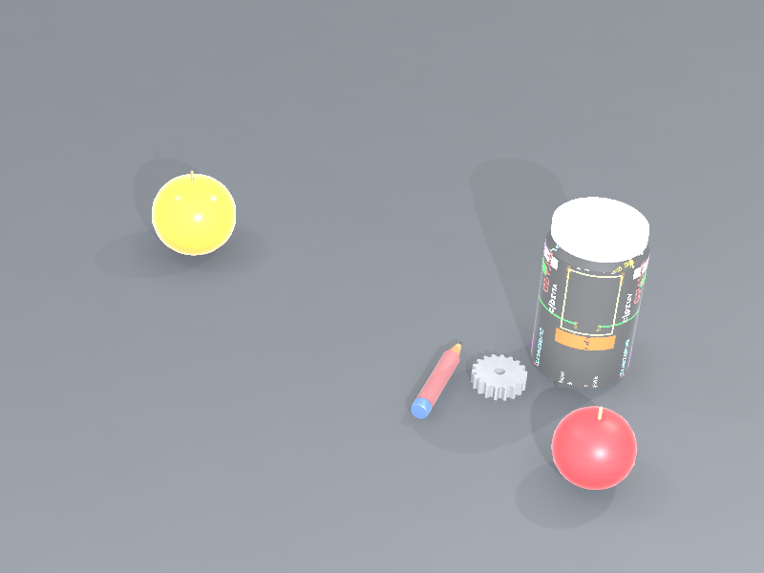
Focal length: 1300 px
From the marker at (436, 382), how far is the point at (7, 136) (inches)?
23 inches
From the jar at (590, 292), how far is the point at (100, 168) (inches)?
22 inches
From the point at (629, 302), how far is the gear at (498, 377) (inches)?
5 inches
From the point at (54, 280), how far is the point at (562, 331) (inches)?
18 inches
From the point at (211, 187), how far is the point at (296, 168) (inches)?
7 inches
